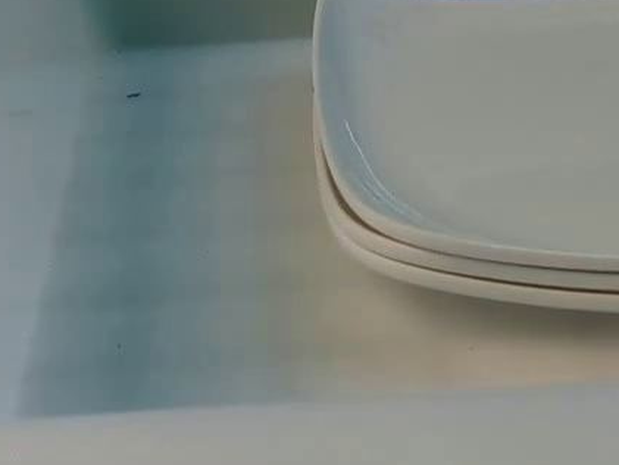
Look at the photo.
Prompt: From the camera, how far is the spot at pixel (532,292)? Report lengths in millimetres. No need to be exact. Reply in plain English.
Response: 378 millimetres, roughly.

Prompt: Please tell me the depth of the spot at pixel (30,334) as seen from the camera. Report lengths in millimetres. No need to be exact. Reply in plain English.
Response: The depth is 415 millimetres.

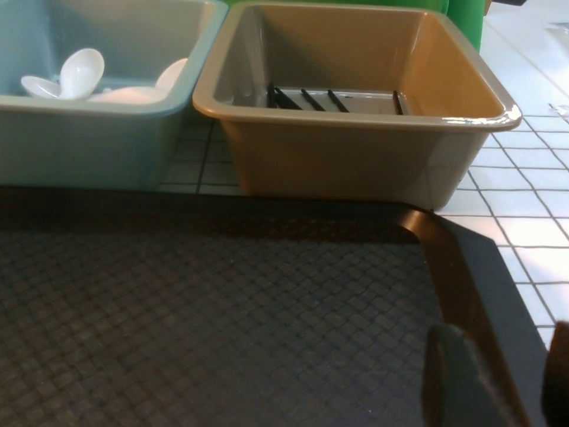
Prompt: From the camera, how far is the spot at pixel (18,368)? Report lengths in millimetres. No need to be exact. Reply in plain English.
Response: 294 millimetres, roughly.

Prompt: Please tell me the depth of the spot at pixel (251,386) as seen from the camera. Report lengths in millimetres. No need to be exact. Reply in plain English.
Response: The depth is 283 millimetres.

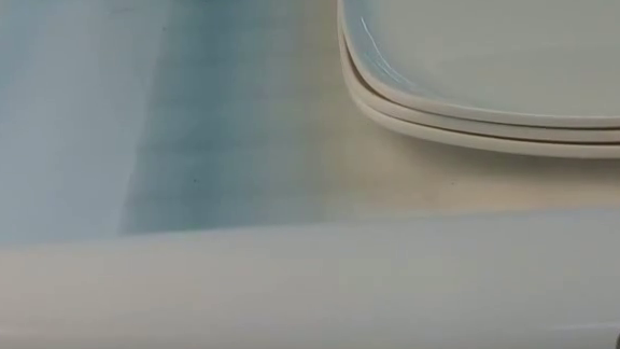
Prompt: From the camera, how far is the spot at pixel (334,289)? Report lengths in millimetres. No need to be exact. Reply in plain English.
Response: 148 millimetres, roughly.

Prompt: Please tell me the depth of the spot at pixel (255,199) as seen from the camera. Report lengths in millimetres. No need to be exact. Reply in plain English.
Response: The depth is 397 millimetres.

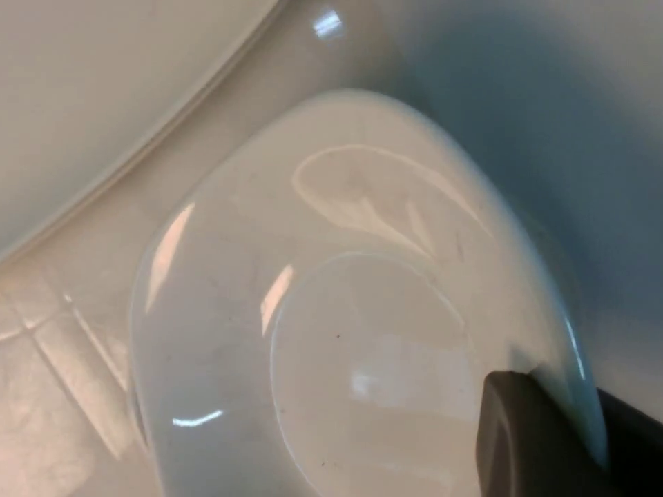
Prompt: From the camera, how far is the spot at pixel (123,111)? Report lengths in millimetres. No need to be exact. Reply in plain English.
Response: 209 millimetres, roughly.

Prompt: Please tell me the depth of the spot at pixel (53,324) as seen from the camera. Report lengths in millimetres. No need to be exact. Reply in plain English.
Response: The depth is 241 millimetres.

